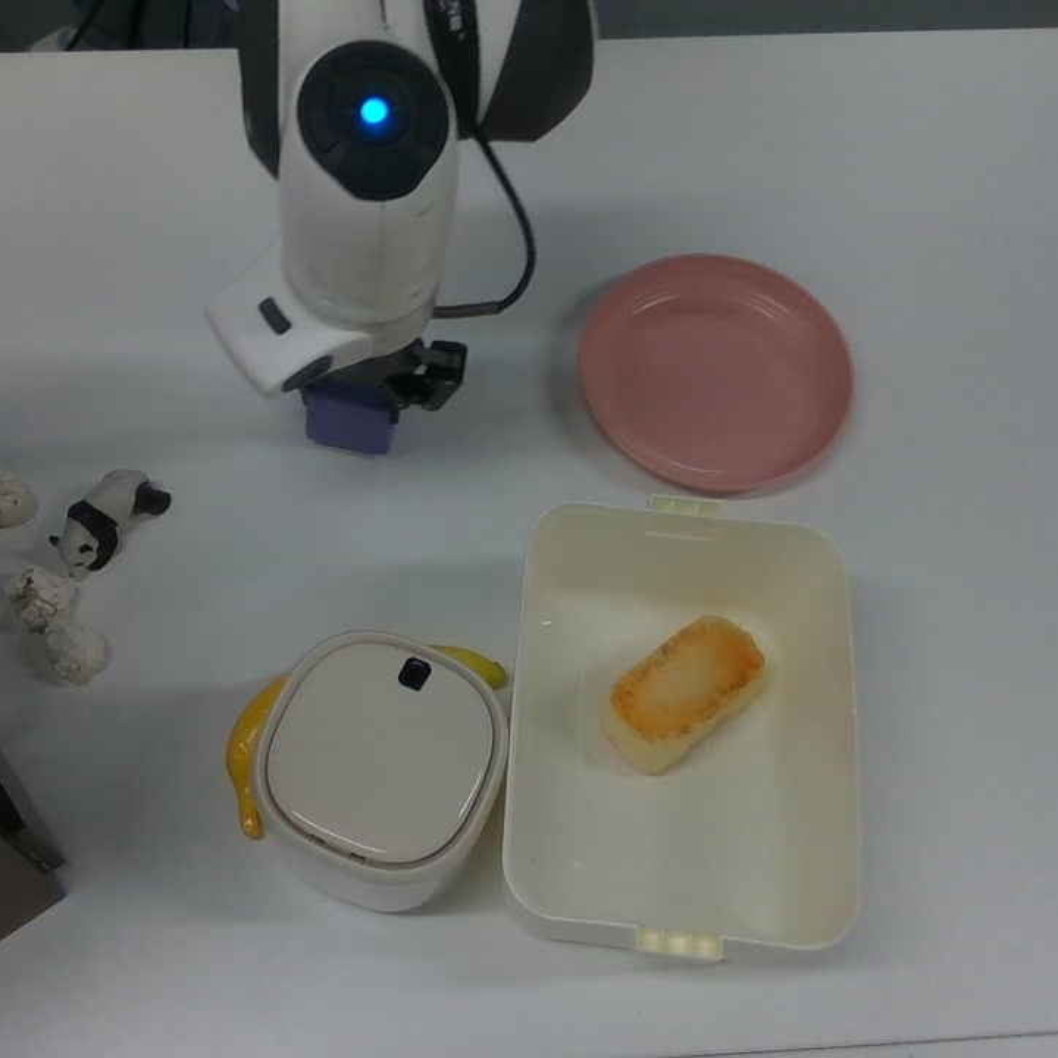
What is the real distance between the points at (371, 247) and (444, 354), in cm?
21.9
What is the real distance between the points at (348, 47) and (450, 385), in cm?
28.3
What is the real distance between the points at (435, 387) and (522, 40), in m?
0.252
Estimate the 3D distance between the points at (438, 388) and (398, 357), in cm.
7.2
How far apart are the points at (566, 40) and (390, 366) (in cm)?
21.7
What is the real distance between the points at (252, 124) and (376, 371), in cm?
17.7
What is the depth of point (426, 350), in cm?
82.2
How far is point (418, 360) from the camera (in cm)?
81.5
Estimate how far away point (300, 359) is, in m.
0.703
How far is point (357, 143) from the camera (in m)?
0.576
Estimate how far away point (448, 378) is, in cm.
82.1
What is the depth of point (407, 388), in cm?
87.3
